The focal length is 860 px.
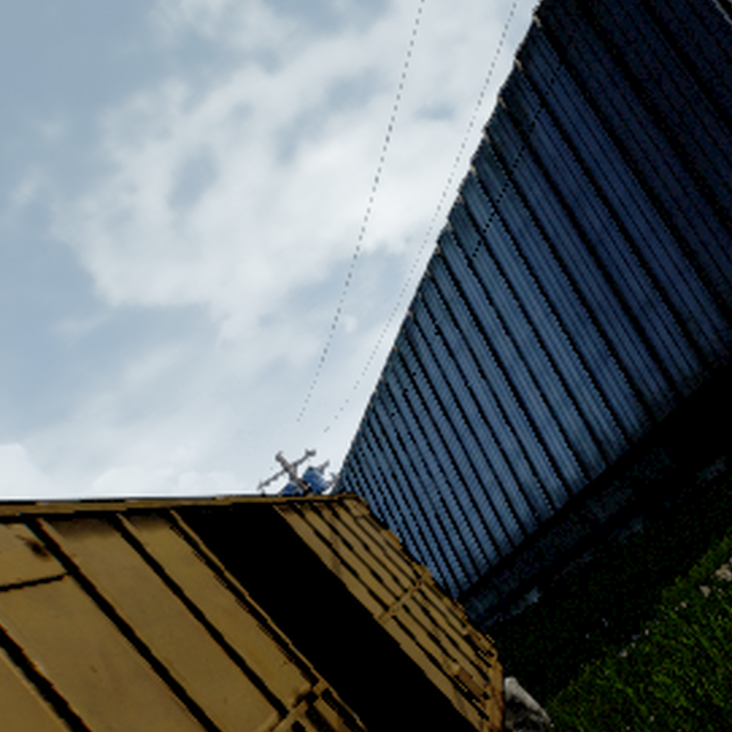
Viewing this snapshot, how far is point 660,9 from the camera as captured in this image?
1649 centimetres

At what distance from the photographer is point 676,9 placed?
52.8 feet

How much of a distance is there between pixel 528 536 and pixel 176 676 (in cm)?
2593

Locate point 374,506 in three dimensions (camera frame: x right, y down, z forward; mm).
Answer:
(755, 7173, 45521)

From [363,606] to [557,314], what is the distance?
647 inches

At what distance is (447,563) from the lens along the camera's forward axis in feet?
124

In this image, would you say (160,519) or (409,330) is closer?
(160,519)

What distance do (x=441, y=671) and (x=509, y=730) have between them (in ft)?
9.17

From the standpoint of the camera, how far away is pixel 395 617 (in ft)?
30.5

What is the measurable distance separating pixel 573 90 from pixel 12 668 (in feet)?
62.6

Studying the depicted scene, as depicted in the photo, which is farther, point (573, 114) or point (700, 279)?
point (573, 114)

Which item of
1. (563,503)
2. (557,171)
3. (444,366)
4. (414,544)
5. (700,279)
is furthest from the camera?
(414,544)

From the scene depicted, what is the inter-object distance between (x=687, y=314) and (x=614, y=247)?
2745mm

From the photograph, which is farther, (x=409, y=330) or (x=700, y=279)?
(x=409, y=330)

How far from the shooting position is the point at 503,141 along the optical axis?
23487mm

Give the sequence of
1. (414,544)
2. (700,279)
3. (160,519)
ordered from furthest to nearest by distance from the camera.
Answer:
(414,544)
(700,279)
(160,519)

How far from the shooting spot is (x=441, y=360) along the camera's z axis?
3197 centimetres

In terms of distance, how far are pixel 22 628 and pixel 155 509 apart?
219 cm

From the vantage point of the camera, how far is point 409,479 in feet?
129

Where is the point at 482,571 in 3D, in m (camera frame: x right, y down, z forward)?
(4.84, 8.20, 34.66)

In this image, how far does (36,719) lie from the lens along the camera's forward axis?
11.4 ft

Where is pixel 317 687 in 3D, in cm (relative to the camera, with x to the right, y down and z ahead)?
(-26, 207, 582)

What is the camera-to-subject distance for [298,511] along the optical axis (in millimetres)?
9635
